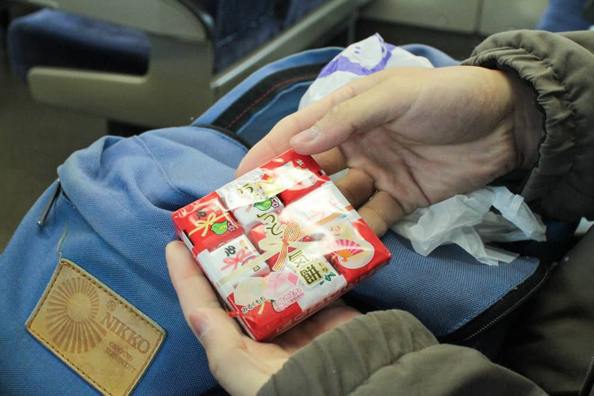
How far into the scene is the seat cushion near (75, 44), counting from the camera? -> 166 cm
